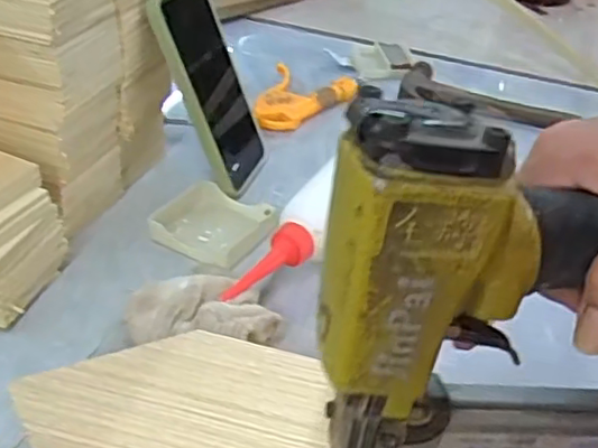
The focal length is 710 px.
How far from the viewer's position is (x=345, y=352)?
22.8 centimetres

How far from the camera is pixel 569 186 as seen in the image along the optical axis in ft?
0.80

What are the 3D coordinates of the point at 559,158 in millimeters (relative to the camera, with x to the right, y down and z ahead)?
(90, -23, 244)

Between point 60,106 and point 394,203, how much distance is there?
325 millimetres

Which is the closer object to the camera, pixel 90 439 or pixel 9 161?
pixel 90 439

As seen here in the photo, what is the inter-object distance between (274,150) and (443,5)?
0.50 metres

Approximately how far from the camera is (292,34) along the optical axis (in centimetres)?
87.4

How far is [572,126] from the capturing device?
246 millimetres

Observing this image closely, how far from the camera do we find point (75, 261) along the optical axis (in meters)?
0.52

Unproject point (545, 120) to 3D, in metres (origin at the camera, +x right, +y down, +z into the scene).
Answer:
(0.254, -0.107, 0.722)

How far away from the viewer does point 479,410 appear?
10.66 inches

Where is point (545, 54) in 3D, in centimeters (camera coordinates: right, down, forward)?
(30.6, -21.0, 86.8)

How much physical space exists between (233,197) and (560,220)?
0.38 metres

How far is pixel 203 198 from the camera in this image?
1.872 ft

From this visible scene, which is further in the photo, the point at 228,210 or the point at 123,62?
the point at 228,210

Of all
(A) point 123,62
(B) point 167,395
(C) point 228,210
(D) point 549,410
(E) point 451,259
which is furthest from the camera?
(C) point 228,210

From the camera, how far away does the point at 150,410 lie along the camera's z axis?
0.31 metres

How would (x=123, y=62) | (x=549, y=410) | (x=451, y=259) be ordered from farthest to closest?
1. (x=123, y=62)
2. (x=549, y=410)
3. (x=451, y=259)

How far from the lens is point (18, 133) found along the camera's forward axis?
0.49 m

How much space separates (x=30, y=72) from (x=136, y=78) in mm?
99

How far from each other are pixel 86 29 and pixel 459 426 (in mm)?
349

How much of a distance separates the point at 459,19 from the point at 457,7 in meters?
0.05

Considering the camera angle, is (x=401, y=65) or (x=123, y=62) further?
(x=401, y=65)
